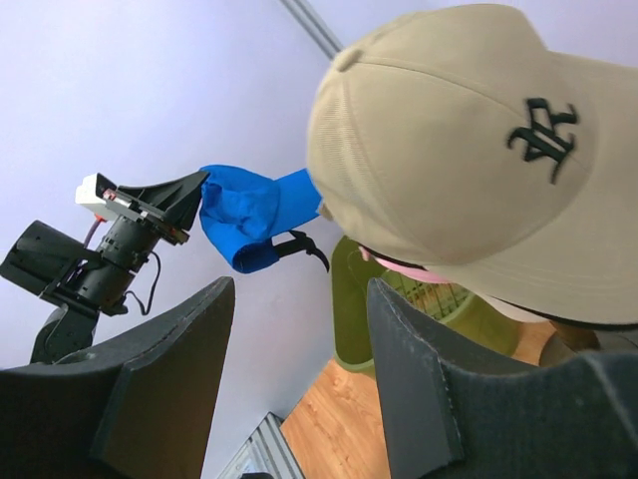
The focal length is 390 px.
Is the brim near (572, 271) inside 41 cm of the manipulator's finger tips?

yes

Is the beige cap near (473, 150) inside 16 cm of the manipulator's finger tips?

yes

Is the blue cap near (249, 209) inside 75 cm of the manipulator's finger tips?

yes

